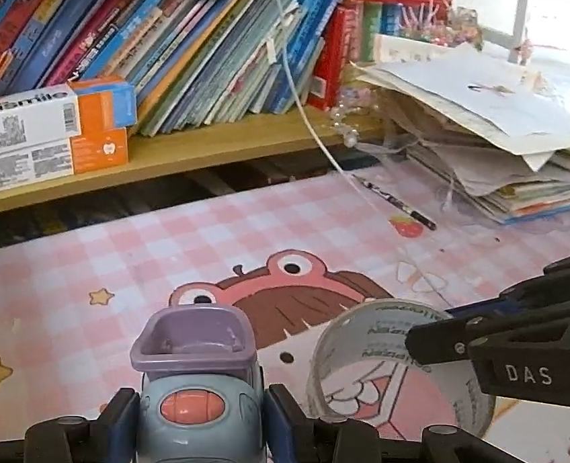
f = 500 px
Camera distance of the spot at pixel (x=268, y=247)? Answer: 451 millimetres
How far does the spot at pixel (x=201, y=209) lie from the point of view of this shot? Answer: 496 millimetres
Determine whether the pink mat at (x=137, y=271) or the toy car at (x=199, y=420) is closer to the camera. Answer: the toy car
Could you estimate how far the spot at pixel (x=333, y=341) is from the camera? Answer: 214 millimetres
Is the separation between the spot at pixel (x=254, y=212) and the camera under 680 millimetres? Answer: yes
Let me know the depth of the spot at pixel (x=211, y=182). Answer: 686 millimetres
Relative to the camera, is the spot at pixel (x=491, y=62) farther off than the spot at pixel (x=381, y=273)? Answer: yes
